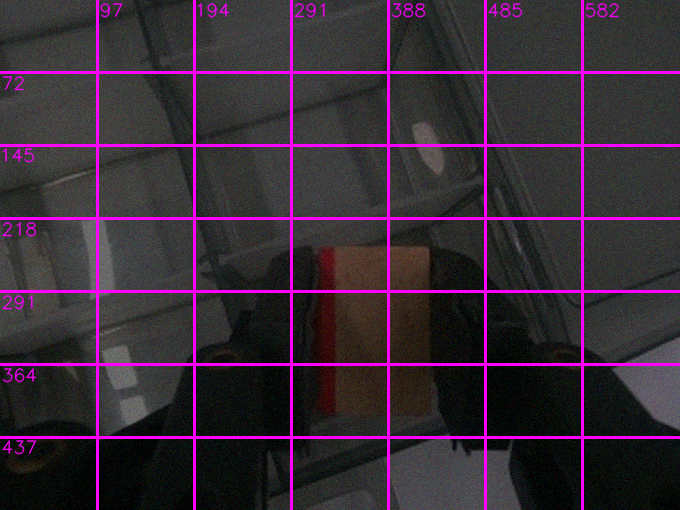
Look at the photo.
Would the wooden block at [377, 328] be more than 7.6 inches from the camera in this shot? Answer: No.
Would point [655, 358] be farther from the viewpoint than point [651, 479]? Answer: Yes.
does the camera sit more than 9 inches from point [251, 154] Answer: No.
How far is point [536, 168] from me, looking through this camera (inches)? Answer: 5.8
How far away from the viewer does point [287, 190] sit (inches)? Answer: 5.7
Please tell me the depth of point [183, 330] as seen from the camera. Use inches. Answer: 5.3
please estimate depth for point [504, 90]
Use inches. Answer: 5.9
